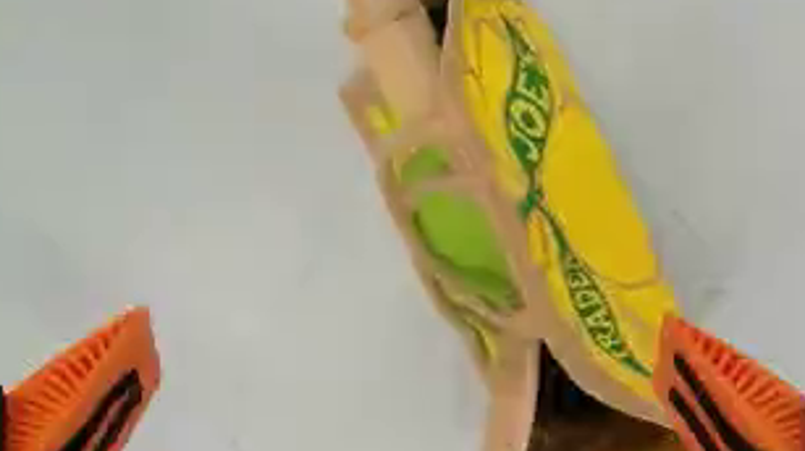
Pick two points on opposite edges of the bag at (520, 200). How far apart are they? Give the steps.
True size ≈ 21.5 cm
Opposite edges: (400, 231), (618, 176)
Size in pixels = √((618 − 400)² + (231 − 176)²) = 225 px
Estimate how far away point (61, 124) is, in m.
0.765
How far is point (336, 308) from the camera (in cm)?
73.3
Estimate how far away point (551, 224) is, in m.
0.473
